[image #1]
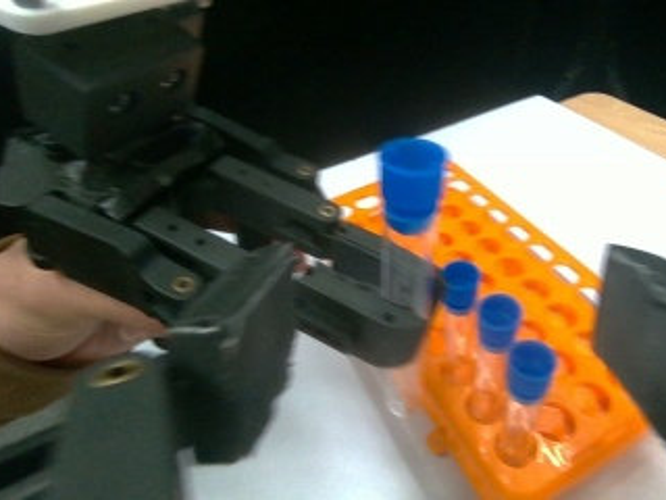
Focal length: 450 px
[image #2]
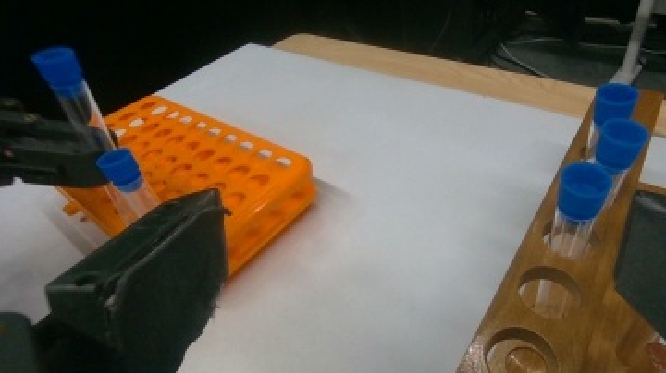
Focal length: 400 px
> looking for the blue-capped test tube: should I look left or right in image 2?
left
